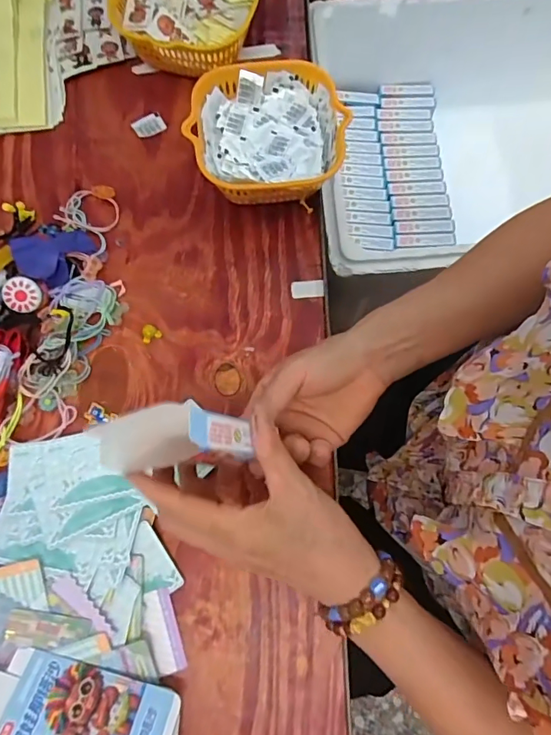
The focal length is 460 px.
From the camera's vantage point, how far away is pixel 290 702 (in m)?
0.357

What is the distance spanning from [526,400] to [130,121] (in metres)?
0.475

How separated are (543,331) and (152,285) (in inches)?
13.33

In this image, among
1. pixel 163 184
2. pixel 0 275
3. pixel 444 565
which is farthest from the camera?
pixel 163 184

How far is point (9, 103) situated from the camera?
1.588 feet

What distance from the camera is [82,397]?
16.33 inches

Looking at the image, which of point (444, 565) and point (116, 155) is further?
point (116, 155)

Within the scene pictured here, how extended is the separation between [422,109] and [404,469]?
0.634 metres

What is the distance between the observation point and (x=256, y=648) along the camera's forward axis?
14.48 inches

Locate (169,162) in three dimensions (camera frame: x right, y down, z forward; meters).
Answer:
(-0.112, -0.215, 0.480)

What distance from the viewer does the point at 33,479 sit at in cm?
38.4

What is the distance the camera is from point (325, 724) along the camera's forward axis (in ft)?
1.174

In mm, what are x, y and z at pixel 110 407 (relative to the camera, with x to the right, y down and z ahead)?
(-150, 37, 414)

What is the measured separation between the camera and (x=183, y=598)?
14.88 inches

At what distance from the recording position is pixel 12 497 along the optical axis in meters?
0.381

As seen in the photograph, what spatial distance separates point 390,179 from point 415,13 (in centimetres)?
21.6

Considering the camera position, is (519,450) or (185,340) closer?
(519,450)

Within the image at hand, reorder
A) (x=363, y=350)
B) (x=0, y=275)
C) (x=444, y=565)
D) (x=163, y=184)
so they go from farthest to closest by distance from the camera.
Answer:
(x=163, y=184) > (x=0, y=275) > (x=363, y=350) > (x=444, y=565)

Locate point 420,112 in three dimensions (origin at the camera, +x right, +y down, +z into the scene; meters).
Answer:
(0.240, -0.425, 0.758)

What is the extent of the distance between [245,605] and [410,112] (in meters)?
0.765

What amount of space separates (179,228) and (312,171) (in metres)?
0.144

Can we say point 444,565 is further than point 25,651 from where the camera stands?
No

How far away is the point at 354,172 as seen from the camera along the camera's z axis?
726 mm
